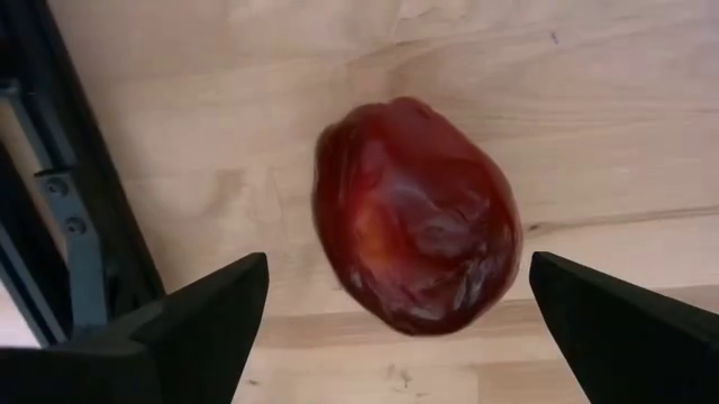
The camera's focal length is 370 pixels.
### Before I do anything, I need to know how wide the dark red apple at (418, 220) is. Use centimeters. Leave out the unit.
6.3

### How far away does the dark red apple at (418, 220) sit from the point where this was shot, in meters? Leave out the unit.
0.108

